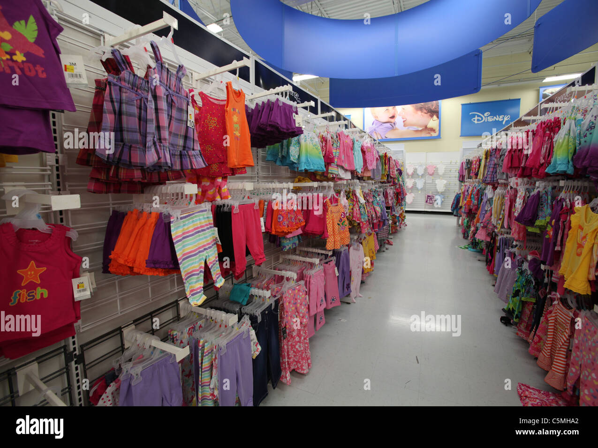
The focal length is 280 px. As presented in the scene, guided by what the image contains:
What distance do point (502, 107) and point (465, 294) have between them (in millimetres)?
12191

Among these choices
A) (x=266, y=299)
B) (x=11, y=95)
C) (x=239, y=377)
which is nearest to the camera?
(x=11, y=95)

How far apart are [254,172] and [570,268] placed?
299 centimetres

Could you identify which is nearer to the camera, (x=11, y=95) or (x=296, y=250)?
(x=11, y=95)

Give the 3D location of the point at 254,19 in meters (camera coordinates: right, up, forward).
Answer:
(-0.51, 2.38, 3.24)

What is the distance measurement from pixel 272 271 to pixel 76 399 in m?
1.83

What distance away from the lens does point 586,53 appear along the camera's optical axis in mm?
10347

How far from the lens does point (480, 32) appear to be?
324cm

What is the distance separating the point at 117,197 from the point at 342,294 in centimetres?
318

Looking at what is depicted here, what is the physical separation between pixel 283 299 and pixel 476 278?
457 cm

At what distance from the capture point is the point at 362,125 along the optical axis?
15295mm

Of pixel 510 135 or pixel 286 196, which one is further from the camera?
pixel 510 135

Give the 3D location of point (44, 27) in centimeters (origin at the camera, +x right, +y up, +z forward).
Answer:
(-103, 80, 112)

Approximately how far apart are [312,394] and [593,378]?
2038mm

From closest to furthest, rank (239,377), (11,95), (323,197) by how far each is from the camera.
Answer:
(11,95), (239,377), (323,197)

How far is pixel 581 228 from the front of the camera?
6.98 ft

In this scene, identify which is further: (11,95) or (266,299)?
(266,299)

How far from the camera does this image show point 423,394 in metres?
2.51

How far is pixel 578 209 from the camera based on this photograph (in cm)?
224

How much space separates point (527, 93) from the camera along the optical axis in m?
12.4

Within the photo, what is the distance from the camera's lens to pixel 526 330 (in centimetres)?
328

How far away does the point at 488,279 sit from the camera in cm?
541
